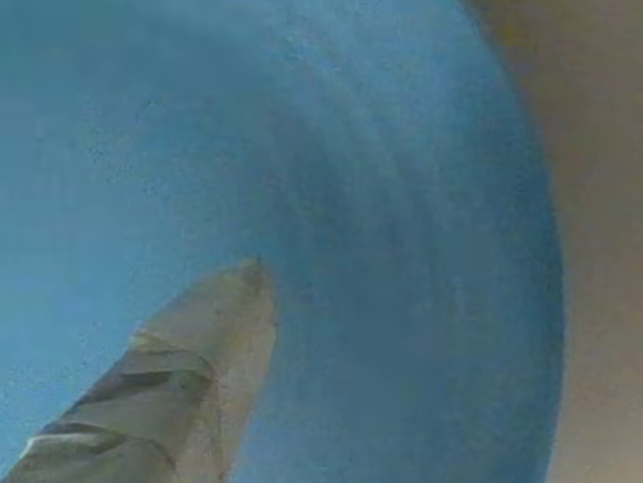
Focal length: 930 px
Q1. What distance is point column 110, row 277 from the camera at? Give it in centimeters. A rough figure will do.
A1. Its depth is about 17 centimeters.

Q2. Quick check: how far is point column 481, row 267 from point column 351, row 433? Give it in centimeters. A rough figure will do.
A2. It comes to 4 centimeters.

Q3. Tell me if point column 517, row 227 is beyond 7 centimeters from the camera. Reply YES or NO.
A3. YES.

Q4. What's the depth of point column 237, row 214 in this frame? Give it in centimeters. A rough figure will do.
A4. Roughly 17 centimeters from the viewpoint.

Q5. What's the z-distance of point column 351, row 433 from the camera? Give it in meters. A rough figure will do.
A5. It's about 0.16 meters away.

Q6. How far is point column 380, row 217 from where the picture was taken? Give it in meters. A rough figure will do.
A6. Approximately 0.17 meters.

